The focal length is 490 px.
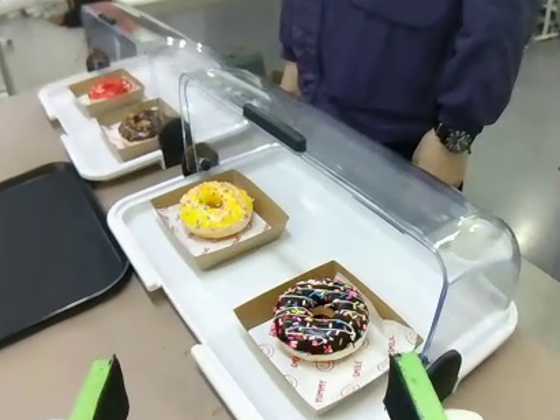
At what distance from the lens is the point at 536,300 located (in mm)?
1387

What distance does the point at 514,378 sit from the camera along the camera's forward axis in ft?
1.43

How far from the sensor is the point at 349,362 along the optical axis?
1.488ft

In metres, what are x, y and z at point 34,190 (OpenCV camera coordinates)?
(-0.390, -0.031, 0.717)

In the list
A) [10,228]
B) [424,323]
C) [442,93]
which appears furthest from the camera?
[442,93]

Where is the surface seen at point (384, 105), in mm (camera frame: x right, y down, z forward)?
(174, -173, 794)

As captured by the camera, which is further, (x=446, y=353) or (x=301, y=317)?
(x=301, y=317)

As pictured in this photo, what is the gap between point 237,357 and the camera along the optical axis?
0.47 meters

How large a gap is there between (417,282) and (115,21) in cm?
65.3

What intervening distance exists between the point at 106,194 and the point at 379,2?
0.51 metres

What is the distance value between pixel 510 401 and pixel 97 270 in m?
0.48

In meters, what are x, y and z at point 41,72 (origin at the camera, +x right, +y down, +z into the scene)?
(-1.664, -0.953, 3.070)

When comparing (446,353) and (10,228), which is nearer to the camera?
(446,353)

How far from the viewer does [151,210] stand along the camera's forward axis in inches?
25.70

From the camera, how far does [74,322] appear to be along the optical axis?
1.668ft

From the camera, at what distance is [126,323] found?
50.8 cm

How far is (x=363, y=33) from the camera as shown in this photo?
2.458 feet

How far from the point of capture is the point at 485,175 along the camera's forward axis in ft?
6.98

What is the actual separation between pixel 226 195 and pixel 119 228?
14.4 cm

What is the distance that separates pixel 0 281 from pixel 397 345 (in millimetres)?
485

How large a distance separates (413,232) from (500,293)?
0.432 feet

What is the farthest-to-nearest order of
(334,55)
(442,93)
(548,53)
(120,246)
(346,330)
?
(548,53) → (334,55) → (442,93) → (120,246) → (346,330)
